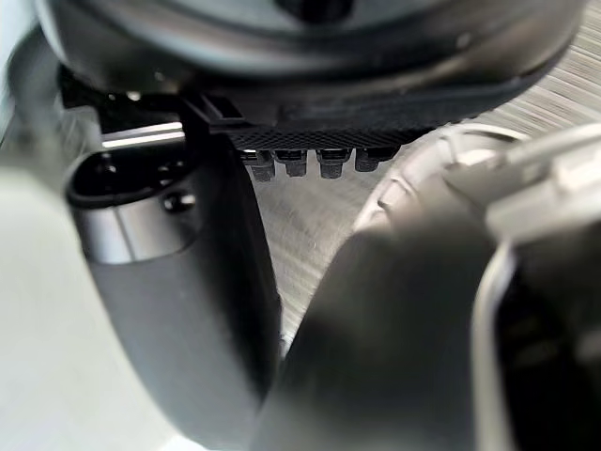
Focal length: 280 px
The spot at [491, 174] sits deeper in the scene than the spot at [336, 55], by 87 mm.
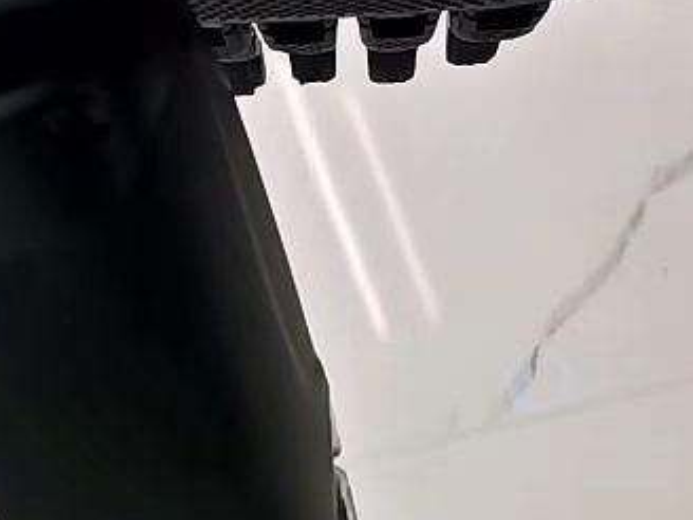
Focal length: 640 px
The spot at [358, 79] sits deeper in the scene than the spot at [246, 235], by 561 mm.
